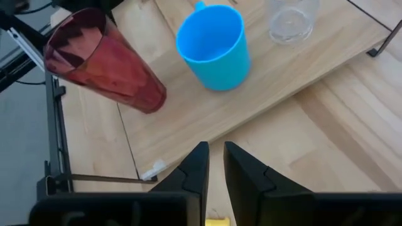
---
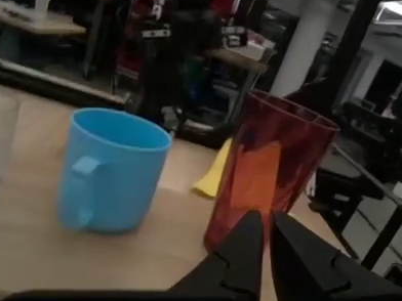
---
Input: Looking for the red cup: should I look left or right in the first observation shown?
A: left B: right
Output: A: left
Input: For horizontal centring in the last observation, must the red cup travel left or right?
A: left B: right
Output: A: left
